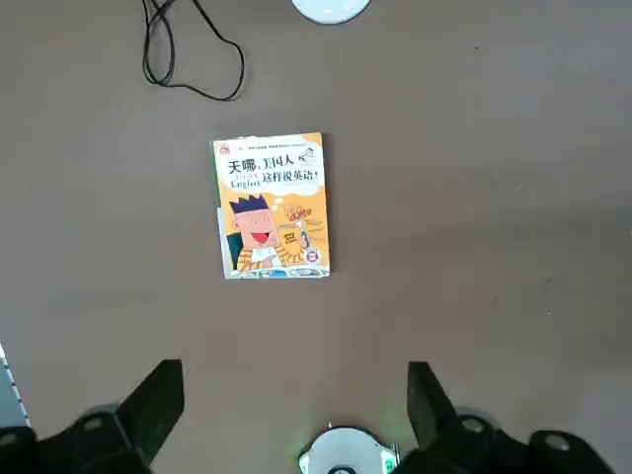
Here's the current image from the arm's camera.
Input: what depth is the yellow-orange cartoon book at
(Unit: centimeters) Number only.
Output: 61.8
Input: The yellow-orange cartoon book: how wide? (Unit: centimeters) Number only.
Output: 18.0
